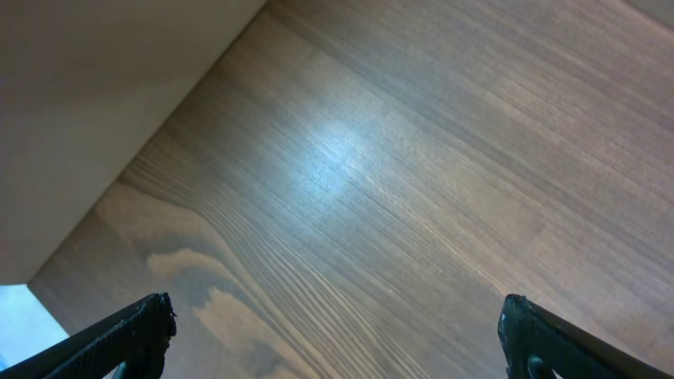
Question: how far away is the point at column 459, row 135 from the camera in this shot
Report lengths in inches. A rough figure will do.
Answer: 17 in

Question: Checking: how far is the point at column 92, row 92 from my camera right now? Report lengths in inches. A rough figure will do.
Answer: 15 in

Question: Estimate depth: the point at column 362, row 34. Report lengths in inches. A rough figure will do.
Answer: 18 in

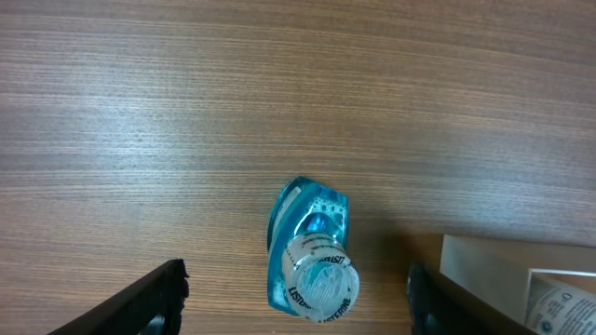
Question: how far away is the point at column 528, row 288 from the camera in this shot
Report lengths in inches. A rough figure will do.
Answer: 8 in

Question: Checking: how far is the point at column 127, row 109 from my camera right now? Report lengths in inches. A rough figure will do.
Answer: 11 in

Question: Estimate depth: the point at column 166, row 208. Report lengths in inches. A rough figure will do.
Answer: 11 in

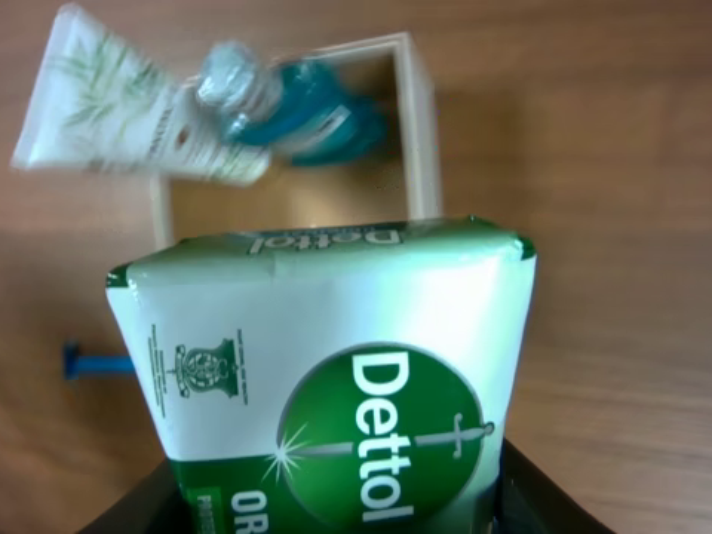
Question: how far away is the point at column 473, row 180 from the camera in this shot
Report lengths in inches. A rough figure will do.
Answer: 15 in

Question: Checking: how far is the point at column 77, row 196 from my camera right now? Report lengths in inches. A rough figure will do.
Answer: 19 in

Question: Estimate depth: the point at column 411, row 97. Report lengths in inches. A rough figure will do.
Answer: 11 in

